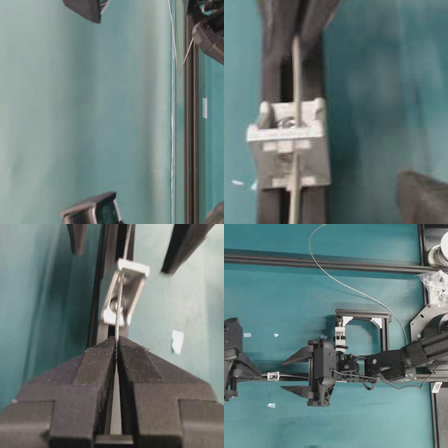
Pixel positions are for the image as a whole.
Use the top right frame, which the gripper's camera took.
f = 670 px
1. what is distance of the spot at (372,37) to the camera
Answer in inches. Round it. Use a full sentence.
The depth of the spot at (372,37) is 10in.
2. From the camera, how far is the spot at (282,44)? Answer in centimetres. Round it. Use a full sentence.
The spot at (282,44) sits 20cm from the camera.
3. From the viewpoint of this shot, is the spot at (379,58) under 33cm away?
Yes
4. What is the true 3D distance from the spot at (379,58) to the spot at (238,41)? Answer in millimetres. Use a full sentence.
The spot at (379,58) and the spot at (238,41) sit about 55mm from each other.
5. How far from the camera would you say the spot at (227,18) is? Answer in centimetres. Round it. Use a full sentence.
Relative to the camera, the spot at (227,18) sits at a depth of 27cm.
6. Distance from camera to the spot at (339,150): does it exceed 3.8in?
Yes
